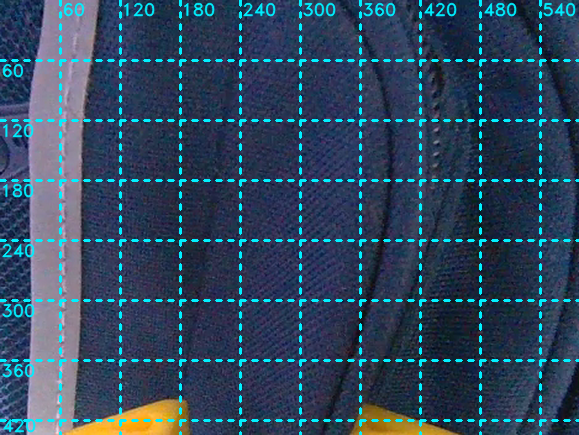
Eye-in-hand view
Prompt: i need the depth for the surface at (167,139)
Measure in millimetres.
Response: Around 86 mm.

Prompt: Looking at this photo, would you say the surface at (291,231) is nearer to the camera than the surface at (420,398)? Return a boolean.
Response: True

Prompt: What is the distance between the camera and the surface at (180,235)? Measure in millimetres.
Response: Around 92 mm.

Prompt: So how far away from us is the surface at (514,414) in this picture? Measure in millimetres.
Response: Around 108 mm.

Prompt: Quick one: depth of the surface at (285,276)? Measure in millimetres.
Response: Around 78 mm.

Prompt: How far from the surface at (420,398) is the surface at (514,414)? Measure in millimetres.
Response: Around 20 mm.

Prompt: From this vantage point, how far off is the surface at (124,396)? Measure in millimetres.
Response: Around 95 mm.

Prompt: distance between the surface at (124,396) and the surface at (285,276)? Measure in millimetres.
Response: Around 46 mm.

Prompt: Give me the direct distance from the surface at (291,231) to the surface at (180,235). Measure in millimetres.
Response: Around 26 mm.

